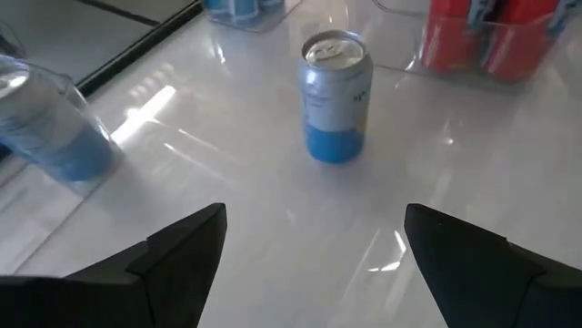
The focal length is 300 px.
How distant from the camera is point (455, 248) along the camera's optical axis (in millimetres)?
79

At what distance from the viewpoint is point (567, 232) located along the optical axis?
0.843 ft

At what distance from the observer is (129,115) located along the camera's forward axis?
1.364ft

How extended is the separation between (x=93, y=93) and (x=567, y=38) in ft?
2.250

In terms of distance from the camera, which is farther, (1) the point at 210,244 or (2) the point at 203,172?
(2) the point at 203,172

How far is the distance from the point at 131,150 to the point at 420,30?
0.386 meters

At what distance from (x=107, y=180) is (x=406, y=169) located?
0.347 metres

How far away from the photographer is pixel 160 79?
45.2 cm

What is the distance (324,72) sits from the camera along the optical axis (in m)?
0.238

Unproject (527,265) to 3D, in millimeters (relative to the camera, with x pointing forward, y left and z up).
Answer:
(62, -50, -21)

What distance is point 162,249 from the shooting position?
0.227 ft

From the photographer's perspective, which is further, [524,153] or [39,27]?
[39,27]

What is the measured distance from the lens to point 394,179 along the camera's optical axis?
308 millimetres

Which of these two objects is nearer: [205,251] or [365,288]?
[205,251]

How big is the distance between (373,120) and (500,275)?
307mm

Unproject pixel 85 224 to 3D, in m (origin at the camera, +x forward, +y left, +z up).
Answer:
(0.322, 0.229, -0.064)

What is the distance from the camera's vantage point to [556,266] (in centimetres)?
6.2

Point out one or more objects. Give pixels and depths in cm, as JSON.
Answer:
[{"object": "lone can", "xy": [336, 96], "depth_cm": 25.2}]
